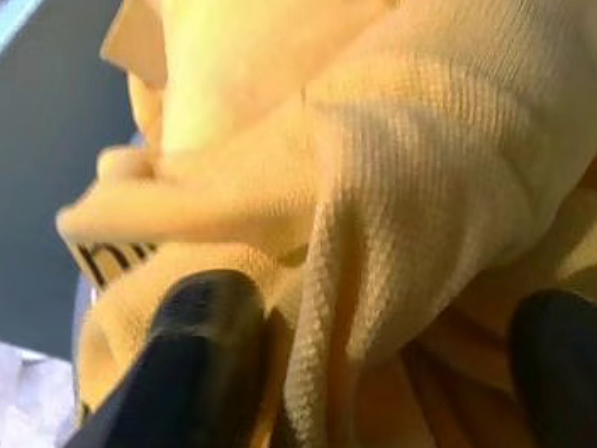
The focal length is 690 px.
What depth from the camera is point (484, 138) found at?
9.0cm

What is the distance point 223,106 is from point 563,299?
0.310 ft

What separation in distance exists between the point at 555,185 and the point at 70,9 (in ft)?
0.910

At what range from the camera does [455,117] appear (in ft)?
0.289

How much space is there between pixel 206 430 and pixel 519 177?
0.187 ft

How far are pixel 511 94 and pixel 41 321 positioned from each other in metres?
0.335

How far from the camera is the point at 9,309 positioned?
36.1 centimetres

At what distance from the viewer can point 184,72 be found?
7.08 inches

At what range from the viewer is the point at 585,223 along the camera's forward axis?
0.115m

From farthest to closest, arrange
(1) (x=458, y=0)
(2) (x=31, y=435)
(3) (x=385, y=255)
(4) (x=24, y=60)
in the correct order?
(2) (x=31, y=435), (4) (x=24, y=60), (1) (x=458, y=0), (3) (x=385, y=255)

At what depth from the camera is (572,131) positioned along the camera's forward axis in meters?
0.107

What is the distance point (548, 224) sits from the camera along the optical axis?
10.9 centimetres

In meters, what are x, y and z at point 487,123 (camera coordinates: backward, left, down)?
(-0.090, -0.025, -0.013)

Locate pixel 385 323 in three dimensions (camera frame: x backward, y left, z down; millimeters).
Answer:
(-80, -10, 12)

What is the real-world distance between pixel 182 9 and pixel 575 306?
0.150 meters

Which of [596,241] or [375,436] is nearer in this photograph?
[375,436]

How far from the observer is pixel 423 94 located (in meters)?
0.089

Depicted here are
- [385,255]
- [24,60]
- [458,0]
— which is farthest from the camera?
[24,60]

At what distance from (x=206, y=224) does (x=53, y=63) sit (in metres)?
0.248

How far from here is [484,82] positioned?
0.092 metres

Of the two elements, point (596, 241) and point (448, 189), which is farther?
point (596, 241)

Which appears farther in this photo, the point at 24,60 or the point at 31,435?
the point at 31,435

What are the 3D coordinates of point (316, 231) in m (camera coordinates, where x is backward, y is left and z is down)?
(-0.078, -0.002, 0.001)
